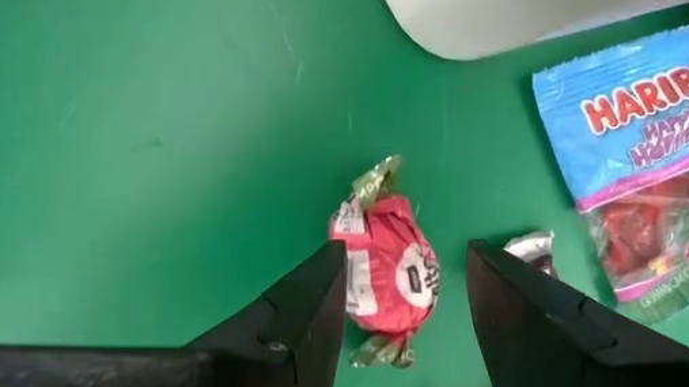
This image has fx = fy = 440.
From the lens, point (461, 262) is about 145 mm away.
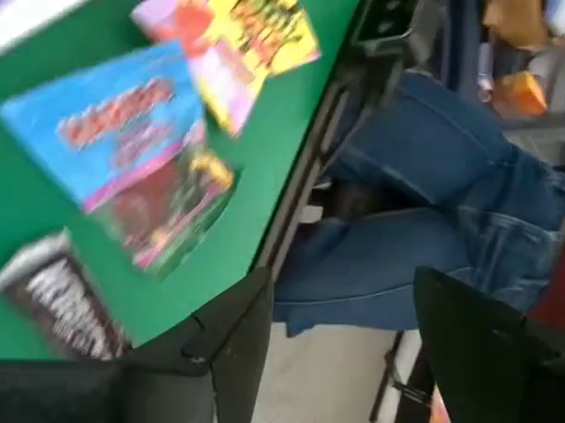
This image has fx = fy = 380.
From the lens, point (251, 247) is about 227 mm away.
